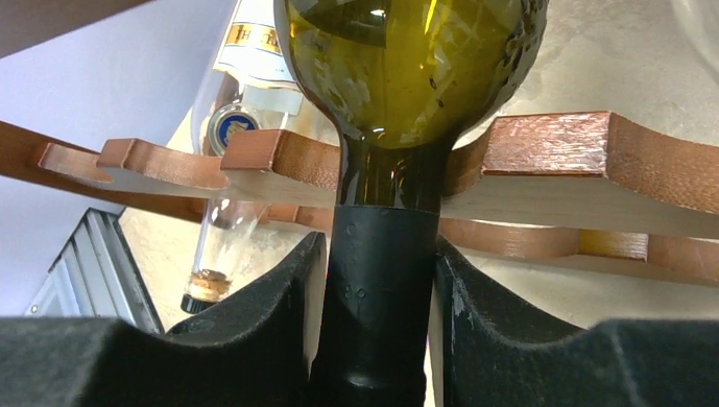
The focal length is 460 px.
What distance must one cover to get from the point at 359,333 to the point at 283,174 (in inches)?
2.29

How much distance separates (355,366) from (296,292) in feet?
0.082

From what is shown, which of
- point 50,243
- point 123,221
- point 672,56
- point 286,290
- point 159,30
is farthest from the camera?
point 50,243

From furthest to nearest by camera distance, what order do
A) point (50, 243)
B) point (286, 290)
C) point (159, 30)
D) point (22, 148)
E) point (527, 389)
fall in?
point (50, 243)
point (159, 30)
point (22, 148)
point (286, 290)
point (527, 389)

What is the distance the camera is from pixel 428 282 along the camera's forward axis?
0.115m

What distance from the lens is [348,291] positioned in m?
0.110

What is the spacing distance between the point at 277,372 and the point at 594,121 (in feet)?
0.253

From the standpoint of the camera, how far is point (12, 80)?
0.411 metres

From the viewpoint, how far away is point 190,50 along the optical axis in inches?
19.07

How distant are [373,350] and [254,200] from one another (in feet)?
0.350

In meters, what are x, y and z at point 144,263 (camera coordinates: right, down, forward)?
(-0.211, 0.059, 0.454)

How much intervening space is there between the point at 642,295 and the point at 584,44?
140 mm

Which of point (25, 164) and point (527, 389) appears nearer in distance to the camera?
point (527, 389)

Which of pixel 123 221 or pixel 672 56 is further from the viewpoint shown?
pixel 123 221

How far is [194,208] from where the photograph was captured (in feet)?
1.114

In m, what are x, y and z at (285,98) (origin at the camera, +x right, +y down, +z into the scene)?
(-0.047, -0.068, 0.293)

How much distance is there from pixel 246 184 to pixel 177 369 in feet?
0.413

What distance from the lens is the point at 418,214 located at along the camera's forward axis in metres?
0.112

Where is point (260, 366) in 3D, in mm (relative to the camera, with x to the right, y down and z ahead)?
(-14, 24, 67)

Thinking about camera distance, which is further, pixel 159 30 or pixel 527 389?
pixel 159 30

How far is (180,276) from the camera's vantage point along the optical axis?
1.358 feet

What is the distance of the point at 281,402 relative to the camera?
8.1 centimetres

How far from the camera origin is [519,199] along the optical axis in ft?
0.367
